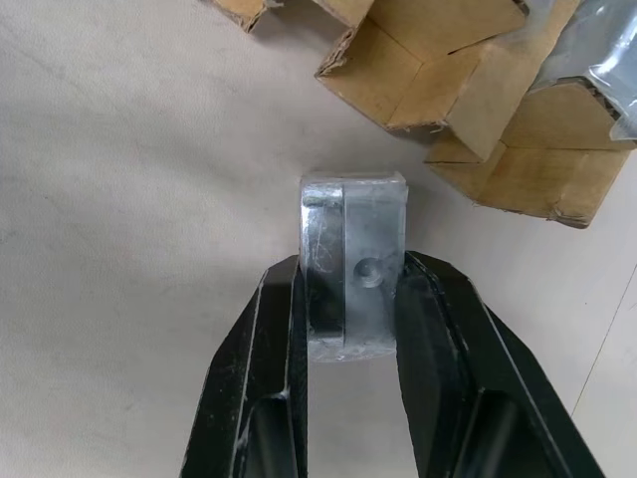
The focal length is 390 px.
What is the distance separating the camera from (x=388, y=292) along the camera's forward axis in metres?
0.091

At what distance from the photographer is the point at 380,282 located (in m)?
0.090

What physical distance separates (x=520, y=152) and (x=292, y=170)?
6.3cm

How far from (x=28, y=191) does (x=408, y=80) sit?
0.311 feet

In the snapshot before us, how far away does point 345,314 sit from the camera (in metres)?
0.093

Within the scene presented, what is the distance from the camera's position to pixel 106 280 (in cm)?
9.8

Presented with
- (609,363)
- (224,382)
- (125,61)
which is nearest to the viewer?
(224,382)

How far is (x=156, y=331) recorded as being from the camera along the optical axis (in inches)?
4.08

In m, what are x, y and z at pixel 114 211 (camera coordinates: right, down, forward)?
(-0.048, -0.007, 0.095)

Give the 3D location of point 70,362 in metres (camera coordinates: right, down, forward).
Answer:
(-0.062, 0.032, 0.100)

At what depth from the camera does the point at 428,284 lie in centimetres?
7.7

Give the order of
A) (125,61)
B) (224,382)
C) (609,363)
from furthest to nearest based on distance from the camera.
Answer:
1. (609,363)
2. (125,61)
3. (224,382)

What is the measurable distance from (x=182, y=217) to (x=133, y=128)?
0.94 inches

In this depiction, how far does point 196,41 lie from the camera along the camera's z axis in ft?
0.298

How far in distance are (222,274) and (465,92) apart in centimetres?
7.3

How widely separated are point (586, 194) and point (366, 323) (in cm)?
6.0

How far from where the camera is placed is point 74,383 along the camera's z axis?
0.331 ft

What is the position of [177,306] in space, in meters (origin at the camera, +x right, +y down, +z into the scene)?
(-0.036, 0.018, 0.103)

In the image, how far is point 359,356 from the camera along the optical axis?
0.318 feet

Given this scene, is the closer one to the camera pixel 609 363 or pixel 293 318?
pixel 293 318

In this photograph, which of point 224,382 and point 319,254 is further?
point 319,254
